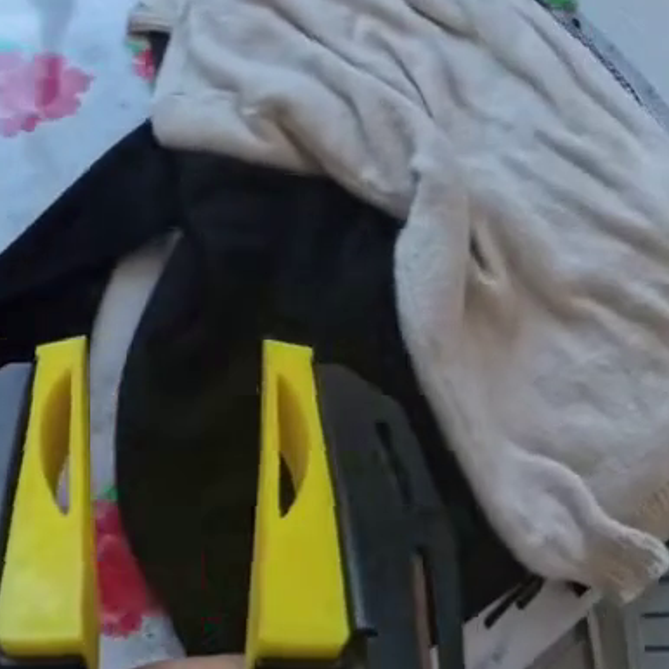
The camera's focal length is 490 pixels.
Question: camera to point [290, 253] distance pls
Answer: roughly 318 mm

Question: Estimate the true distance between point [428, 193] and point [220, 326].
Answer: roughly 162 mm

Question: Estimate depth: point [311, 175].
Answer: roughly 354 mm

